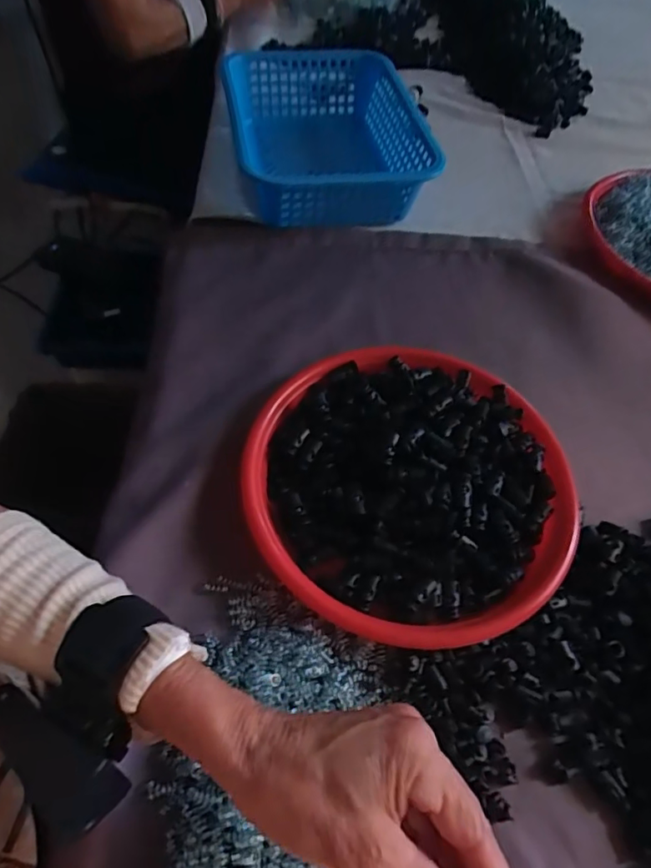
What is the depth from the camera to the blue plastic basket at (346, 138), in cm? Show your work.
Opposite edges: (235, 154), (444, 154)
True size parallel to the image plane ≈ 25.8 cm
Apparent size = 444 - 235 = 209 px
Focal length ≈ 530 px
Depth = focal length · true size / apparent size = 530 · 25.8 / 209 = 65.4 cm
